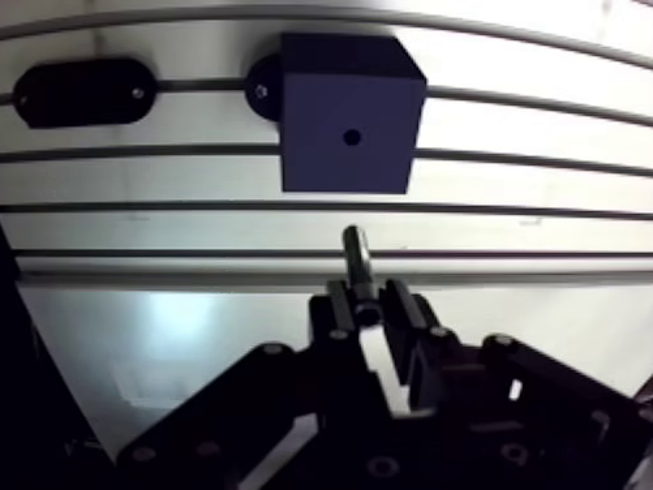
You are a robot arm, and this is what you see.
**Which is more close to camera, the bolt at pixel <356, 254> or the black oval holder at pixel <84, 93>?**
That's the bolt.

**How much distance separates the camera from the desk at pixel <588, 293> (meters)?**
The camera is 0.440 m from the desk at pixel <588, 293>.

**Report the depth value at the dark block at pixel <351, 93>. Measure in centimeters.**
Its depth is about 24.6 cm.

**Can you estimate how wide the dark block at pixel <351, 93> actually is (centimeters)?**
7.5 cm

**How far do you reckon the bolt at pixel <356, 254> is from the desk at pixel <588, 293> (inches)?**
Straight line: 15.2 in.

